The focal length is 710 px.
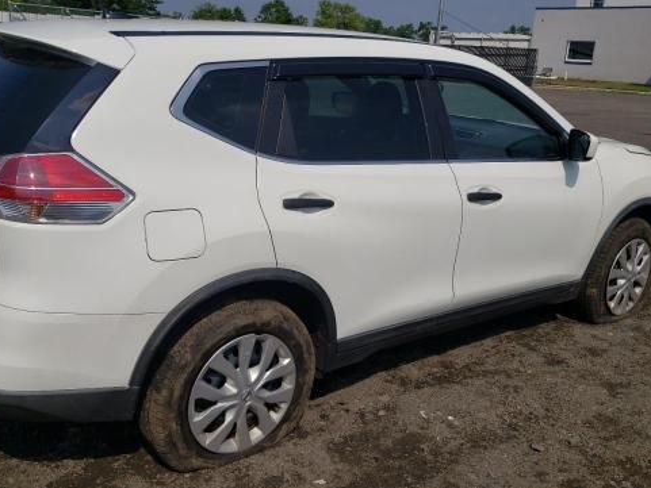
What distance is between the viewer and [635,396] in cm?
382

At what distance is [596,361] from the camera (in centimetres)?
420

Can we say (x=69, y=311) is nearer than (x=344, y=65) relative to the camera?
Yes

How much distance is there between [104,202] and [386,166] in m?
1.33

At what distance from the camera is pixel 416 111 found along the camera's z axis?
11.1 feet

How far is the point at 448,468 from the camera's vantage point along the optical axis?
10.1ft

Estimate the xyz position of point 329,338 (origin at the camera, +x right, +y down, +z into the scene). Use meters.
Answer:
(0.02, 0.41, 3.12)

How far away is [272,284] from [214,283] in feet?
0.99

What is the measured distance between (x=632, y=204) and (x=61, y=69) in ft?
11.3

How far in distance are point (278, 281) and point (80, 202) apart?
0.85 m

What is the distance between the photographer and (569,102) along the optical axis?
24094mm

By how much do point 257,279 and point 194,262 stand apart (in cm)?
29

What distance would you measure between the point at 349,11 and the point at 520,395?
4516 centimetres

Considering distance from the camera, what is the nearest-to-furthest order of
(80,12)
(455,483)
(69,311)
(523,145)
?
(69,311) < (455,483) < (523,145) < (80,12)

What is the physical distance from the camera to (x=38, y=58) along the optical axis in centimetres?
263

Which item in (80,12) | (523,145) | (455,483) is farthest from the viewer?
(80,12)

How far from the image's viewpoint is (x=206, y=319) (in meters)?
2.67

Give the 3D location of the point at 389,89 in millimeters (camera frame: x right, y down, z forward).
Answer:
(297, -723, 3321)

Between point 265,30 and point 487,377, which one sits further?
point 487,377

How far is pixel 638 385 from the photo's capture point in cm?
394

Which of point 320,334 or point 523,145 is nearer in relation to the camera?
point 320,334

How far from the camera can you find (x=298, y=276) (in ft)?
9.33

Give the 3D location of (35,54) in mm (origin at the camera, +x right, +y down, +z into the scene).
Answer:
(-1117, -731, 2658)
